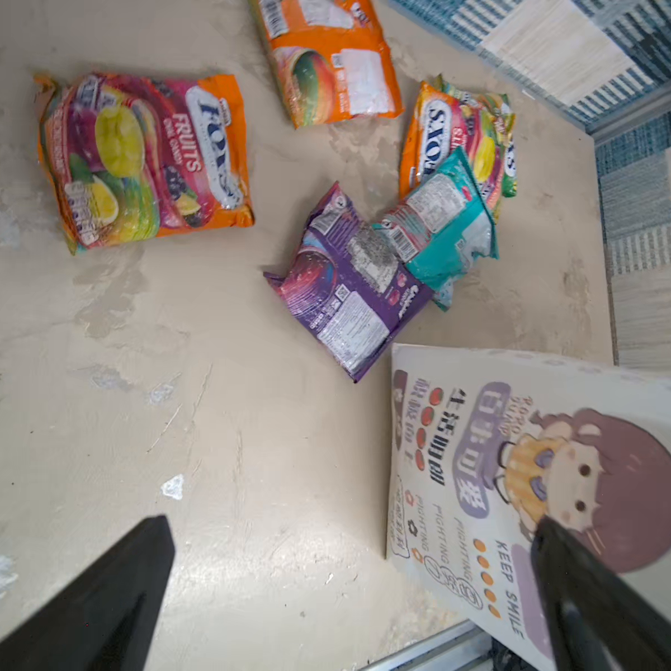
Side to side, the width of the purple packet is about 13.2 cm.
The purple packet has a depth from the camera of 36.0 cm.
